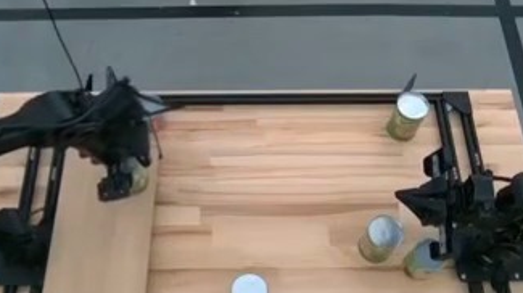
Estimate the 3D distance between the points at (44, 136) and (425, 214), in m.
0.601
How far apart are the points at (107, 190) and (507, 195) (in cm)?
65.6
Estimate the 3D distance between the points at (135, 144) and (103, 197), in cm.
10.9
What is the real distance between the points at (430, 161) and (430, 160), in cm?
0.3
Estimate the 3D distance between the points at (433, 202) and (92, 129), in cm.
54.1
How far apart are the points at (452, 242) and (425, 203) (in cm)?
7.2
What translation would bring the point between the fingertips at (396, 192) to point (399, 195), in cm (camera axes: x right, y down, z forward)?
0.4, 0.5, -0.4
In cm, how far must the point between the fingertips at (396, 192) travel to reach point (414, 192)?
2.9
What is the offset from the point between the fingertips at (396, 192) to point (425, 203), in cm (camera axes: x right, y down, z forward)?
4.4, 1.8, -0.5
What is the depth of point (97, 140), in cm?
83.0
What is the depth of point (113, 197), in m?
0.890
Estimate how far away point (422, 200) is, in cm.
80.7
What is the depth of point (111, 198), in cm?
89.2
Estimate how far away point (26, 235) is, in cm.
90.8
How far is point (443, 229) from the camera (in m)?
0.811
